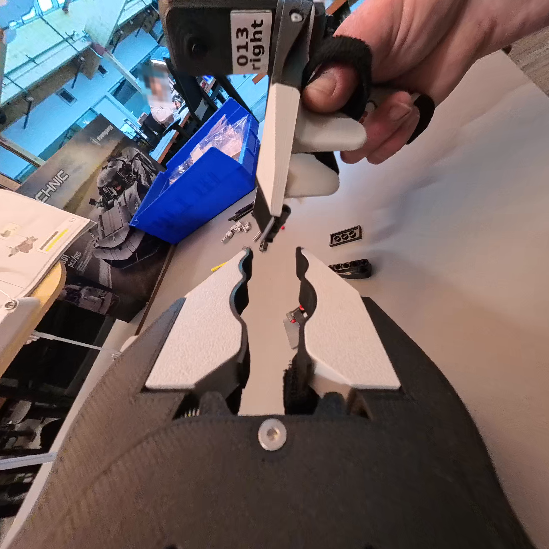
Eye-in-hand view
Depth comparison of the point at (108, 366) and the point at (120, 169): the farther is the point at (120, 169).
The z-distance from the camera to the blue bin at (202, 190) is 16.9 inches.
Measured from the camera, the point at (328, 60) is 4.6 inches away.
Between the point at (9, 265) and the point at (314, 403), the one that lies farther from the camera is the point at (9, 265).
